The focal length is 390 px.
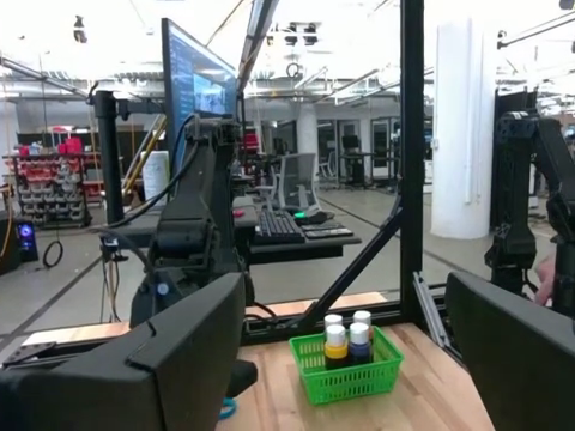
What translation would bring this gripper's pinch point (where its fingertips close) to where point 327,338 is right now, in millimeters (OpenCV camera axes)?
(41, 157, 447)

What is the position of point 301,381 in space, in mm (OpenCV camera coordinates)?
(22, 260, 604)

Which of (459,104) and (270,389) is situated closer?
(270,389)

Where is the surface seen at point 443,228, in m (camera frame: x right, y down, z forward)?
(1.701, 0.136, 4.114)

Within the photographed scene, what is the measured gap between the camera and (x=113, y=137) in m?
1.165

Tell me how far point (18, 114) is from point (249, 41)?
120.03 inches

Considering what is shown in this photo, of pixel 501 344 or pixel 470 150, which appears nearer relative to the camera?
pixel 501 344

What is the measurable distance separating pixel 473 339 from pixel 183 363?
6.6 cm

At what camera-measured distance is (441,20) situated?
3733 millimetres

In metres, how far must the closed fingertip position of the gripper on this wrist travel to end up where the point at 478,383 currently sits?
0.040

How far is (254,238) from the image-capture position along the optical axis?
1223mm

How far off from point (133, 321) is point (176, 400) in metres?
0.380

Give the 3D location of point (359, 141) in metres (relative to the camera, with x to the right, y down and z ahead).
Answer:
(0.974, -0.986, 5.156)

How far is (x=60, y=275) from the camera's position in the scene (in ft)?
12.630

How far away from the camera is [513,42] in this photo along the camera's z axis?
456.7 cm

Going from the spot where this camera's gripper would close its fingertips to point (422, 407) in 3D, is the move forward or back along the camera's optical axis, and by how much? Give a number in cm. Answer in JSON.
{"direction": "forward", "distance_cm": 41.1}

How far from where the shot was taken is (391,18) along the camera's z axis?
4.736 metres

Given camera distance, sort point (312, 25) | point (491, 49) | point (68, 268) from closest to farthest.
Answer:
point (491, 49) < point (68, 268) < point (312, 25)

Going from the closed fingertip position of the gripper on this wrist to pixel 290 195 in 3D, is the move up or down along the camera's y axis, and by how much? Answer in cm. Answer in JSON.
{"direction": "up", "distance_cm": 21.2}

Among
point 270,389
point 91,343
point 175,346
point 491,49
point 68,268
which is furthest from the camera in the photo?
point 68,268

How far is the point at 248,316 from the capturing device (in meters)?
0.787

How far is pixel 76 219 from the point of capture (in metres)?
5.109

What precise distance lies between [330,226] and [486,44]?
3.419 meters

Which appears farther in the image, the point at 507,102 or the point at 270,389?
the point at 507,102

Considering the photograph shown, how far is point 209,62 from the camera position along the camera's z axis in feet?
3.886

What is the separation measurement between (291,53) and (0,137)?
3.669 meters

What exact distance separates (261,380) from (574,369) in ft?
1.991
